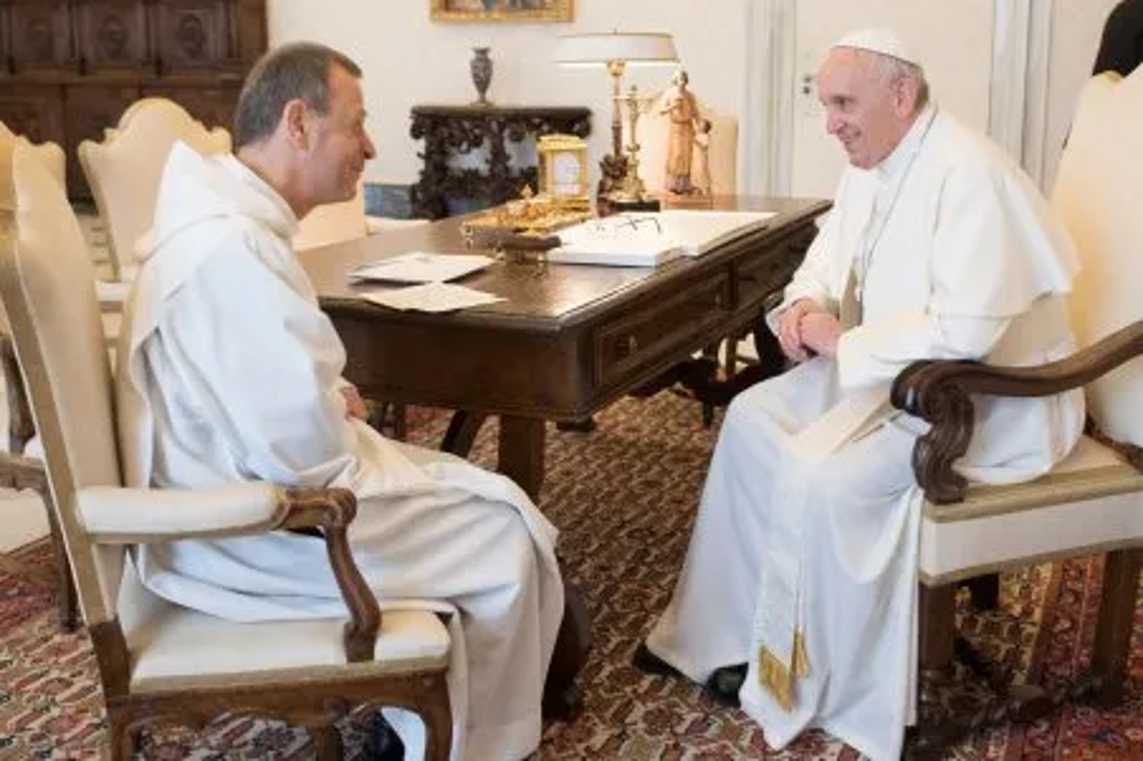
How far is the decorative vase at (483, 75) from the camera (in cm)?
914.1
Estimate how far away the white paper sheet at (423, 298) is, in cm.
272.9
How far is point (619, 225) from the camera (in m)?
3.643
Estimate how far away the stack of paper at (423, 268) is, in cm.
305.1
